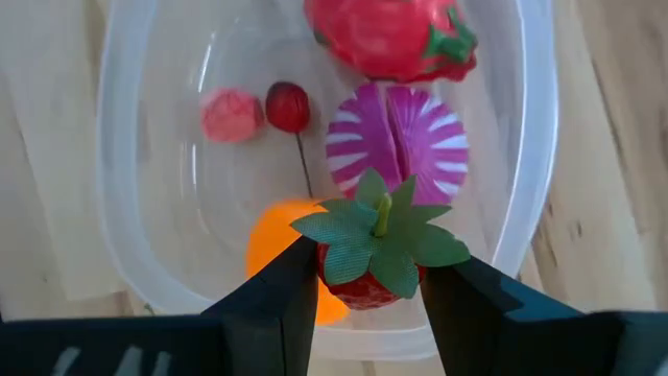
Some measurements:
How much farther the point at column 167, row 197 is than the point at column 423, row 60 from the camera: 68 millimeters.
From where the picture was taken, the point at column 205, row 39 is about 175 millimeters away.
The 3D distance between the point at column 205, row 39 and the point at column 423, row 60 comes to 119 millimeters.
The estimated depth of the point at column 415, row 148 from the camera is 116 millimeters.
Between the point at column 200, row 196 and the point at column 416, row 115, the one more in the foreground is the point at column 416, row 115.
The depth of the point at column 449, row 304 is 81 millimeters.
